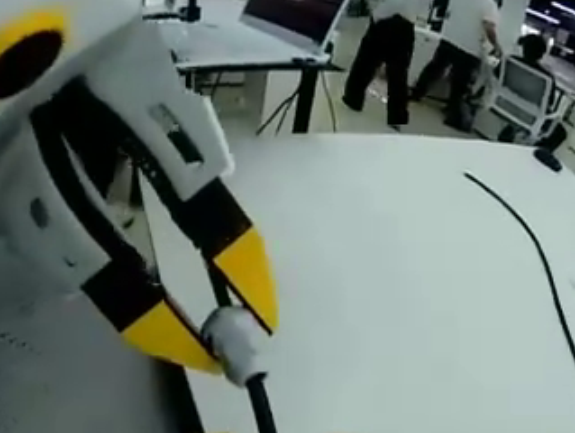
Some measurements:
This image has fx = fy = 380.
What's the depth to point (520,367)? ~330 mm
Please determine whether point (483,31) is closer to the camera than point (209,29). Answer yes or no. no
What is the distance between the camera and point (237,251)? ~131 mm
